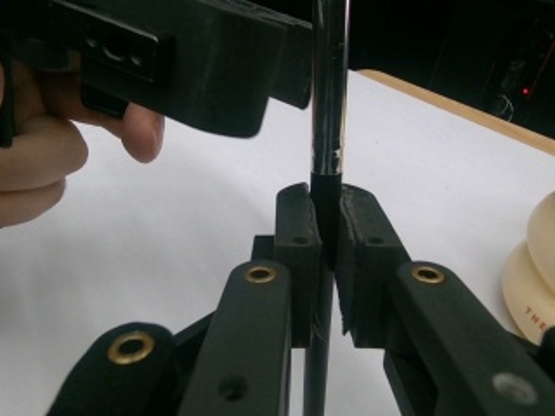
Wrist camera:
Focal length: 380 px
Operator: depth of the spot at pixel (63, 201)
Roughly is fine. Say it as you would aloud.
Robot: twenty-six centimetres
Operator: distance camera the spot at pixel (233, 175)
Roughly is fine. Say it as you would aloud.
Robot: thirty centimetres
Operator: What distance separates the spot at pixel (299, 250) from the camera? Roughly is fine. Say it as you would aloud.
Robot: seven centimetres
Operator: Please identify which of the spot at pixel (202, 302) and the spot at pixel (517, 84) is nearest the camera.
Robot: the spot at pixel (202, 302)
